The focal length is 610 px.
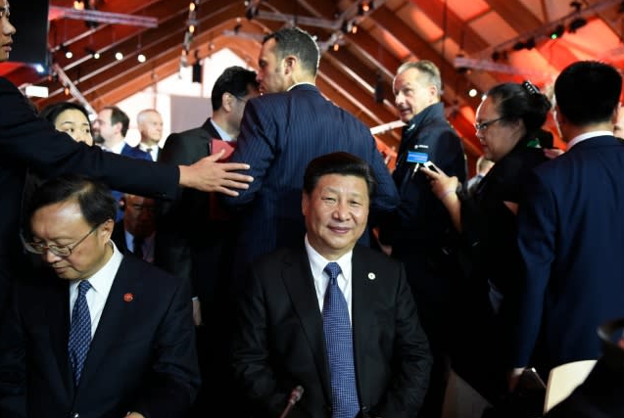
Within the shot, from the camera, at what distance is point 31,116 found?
1.87 meters

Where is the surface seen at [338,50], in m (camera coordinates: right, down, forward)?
(0.61, -3.67, 14.24)

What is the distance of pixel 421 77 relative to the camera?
115 inches

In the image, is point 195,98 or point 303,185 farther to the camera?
point 195,98

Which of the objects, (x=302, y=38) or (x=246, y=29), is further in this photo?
(x=246, y=29)

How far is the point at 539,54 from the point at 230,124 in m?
8.25

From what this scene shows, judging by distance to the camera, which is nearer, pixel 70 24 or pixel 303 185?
pixel 303 185

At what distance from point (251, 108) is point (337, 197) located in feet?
1.94

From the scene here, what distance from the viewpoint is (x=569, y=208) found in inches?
80.7

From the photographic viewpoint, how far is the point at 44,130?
189 centimetres

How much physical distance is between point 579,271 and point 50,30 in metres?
9.78

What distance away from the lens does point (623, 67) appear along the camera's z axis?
9051 mm

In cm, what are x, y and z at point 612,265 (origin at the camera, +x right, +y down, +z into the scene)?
(99, 19, 203)

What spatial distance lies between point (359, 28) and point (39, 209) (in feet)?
39.2

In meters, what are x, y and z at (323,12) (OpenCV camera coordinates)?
(0.24, -3.99, 12.45)

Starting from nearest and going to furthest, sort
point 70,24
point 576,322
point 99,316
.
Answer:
1. point 99,316
2. point 576,322
3. point 70,24

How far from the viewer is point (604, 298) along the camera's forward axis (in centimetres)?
204

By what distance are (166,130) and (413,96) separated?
14.6 meters

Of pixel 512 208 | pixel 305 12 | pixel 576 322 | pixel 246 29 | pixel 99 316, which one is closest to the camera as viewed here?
pixel 99 316

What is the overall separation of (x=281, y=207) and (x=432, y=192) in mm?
700

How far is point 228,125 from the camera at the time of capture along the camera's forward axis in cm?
298

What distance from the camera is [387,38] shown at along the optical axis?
42.2ft

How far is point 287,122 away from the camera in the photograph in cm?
236
